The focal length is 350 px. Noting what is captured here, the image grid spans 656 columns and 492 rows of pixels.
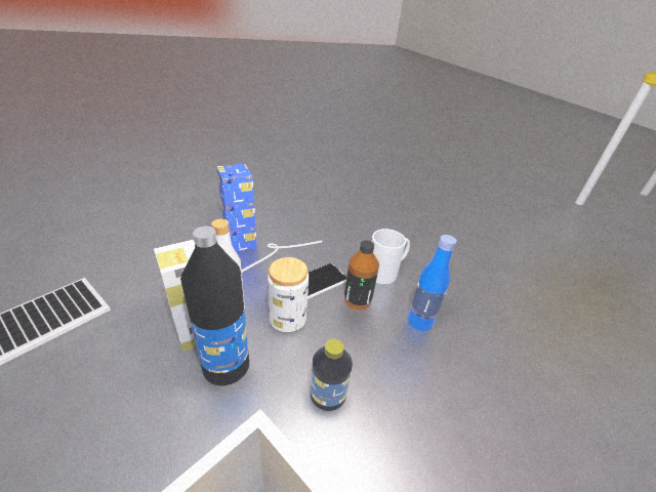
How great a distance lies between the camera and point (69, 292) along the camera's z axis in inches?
30.16

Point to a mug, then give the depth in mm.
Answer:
[387, 254], 834 mm

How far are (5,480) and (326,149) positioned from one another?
1428 mm

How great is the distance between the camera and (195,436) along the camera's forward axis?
56.4 centimetres

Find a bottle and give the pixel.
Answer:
(330, 375)

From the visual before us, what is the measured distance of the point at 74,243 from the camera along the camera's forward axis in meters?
0.93

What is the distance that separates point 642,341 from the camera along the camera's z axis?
2.624 ft

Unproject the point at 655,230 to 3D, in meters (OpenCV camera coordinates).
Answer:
(1.153, -0.056, 1.225)

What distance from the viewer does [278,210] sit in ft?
3.74

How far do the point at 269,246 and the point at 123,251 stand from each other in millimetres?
378

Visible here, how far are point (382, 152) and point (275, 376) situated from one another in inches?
48.70

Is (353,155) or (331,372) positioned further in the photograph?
(353,155)

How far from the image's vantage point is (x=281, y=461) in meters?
0.36

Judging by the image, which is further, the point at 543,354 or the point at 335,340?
the point at 543,354

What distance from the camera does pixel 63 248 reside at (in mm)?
908

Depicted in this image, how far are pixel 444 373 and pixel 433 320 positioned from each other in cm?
11.4

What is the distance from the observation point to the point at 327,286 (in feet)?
2.81

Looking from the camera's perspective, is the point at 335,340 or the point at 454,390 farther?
the point at 454,390

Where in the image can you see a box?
(238,205)

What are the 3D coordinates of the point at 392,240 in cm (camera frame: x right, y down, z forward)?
(16.6, -1.5, 90.0)

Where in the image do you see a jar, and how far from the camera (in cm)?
(287, 294), 67.2 cm
